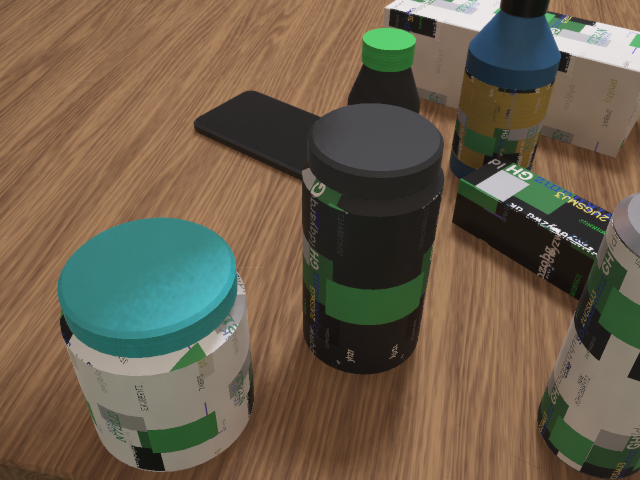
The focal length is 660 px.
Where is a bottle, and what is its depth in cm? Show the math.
Location: (505, 88)
Edge pixels: (462, 82), (549, 97)
Size in pixels = sqrt((549 - 462)^2 + (97 - 82)^2) = 88 px
True size ≈ 5.8 cm
Distance from the camera = focal length * true size / size in pixels = 660 * 5.8 / 88 = 43.5 cm
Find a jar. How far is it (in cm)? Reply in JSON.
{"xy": [368, 234], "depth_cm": 28.4}
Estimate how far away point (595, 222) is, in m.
0.395
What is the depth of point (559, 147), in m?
0.526
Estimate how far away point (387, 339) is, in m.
0.331
